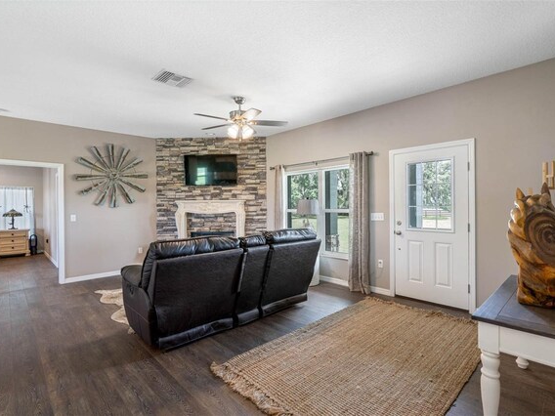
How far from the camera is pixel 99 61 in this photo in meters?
2.95

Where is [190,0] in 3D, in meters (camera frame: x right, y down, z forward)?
(-0.62, -1.47, 2.09)

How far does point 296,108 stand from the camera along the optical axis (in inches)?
174

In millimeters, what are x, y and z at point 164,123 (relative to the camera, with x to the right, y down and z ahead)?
(-1971, -1481, 5191)

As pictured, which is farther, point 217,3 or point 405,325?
point 405,325

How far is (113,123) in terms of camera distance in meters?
5.18

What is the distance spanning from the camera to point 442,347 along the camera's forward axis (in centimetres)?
261

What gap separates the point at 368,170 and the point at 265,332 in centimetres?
278

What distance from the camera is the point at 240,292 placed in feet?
10.0

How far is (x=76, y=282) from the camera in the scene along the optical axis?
5.22m

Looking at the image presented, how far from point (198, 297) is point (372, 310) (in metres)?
2.13

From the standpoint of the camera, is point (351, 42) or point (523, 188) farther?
point (523, 188)

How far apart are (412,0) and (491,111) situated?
192cm

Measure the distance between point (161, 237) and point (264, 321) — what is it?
380cm

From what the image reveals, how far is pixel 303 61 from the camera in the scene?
2939 mm

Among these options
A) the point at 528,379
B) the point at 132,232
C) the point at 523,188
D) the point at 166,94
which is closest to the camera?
the point at 528,379

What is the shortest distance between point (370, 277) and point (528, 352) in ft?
10.3

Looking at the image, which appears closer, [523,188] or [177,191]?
[523,188]

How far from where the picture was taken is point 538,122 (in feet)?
9.67

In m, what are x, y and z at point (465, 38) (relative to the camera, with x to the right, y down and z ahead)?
(1.67, -1.50, 2.54)

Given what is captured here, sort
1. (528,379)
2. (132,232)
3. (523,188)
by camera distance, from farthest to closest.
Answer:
(132,232), (523,188), (528,379)

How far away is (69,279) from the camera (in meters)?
5.24

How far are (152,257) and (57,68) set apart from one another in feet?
7.71
